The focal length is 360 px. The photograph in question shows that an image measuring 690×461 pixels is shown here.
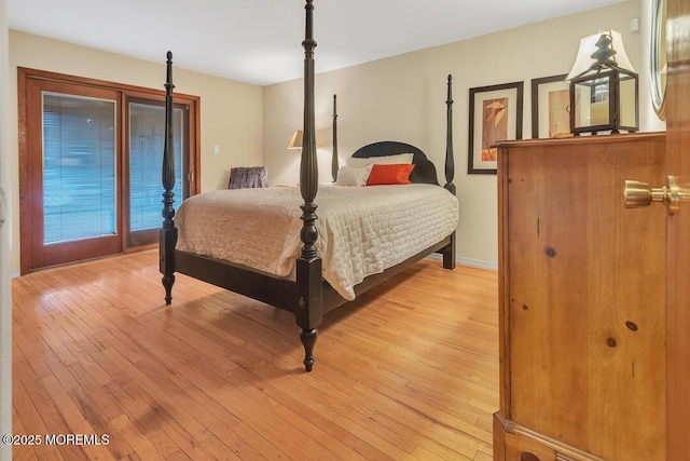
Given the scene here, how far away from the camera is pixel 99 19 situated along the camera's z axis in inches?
123

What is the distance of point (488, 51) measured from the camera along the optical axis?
3.52 meters

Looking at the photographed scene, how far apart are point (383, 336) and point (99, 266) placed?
3.26 m

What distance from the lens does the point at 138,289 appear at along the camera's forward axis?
305 cm

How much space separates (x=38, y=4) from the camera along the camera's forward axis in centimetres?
285

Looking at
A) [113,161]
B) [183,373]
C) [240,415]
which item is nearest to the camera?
[240,415]

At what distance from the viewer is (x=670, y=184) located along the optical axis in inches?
21.2

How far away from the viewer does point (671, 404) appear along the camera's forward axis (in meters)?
0.59

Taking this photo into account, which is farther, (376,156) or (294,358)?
(376,156)

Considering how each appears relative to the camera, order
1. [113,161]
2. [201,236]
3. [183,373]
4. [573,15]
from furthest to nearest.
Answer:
[113,161]
[573,15]
[201,236]
[183,373]

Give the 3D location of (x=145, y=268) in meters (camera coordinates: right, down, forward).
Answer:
(-2.07, 0.39, 3.73)

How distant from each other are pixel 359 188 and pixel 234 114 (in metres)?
3.04

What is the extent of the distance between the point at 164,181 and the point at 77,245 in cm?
205

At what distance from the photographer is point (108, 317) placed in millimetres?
2451

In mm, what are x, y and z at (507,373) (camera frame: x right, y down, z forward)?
(510, 447, 1130)

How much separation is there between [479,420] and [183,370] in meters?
1.40

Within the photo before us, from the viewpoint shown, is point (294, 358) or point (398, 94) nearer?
point (294, 358)

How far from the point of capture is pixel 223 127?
5148mm

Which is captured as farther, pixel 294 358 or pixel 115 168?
pixel 115 168

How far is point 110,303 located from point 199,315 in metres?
0.79

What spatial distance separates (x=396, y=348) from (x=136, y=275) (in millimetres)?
2702

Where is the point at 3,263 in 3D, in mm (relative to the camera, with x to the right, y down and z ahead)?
(-457, 45, 481)

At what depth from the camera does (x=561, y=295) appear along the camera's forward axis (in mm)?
1027
